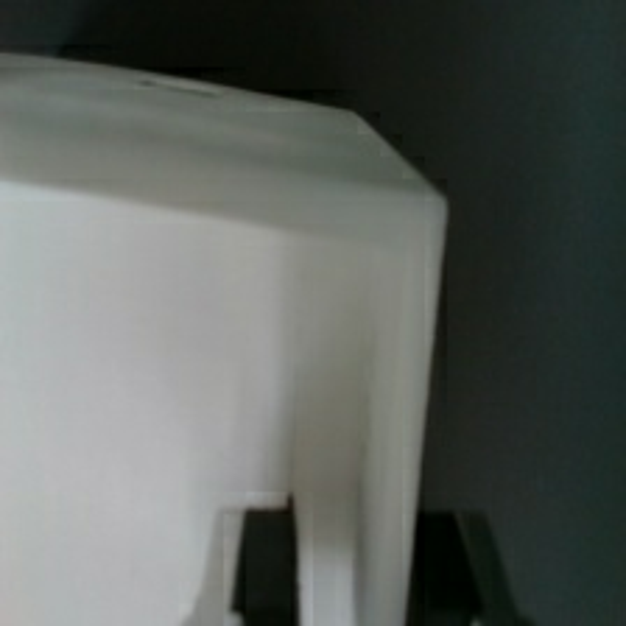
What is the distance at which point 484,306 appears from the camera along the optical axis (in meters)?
0.18

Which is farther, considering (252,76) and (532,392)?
(532,392)

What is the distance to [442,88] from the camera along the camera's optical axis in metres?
0.17

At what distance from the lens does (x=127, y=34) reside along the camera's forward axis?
16.3 cm

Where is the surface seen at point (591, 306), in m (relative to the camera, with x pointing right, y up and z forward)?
(0.114, 0.000, 0.185)

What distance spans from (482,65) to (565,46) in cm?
3.2

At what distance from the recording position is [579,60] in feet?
0.55

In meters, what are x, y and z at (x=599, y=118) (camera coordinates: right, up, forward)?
(0.110, 0.042, 0.172)

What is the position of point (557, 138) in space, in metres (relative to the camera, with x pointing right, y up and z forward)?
(0.094, 0.037, 0.173)

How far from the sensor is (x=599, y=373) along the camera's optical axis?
18.9 centimetres

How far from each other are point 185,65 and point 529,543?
18.7 cm

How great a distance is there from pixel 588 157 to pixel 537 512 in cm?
8.9

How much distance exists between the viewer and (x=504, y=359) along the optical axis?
18.8 cm

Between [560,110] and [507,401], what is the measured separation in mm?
69

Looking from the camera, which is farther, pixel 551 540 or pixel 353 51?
pixel 551 540

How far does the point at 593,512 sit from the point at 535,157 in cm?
9.7

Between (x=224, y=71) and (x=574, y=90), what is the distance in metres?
0.13

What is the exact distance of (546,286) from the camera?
0.18m

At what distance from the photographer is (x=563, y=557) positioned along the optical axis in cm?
20.4

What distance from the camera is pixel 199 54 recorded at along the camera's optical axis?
0.17 m
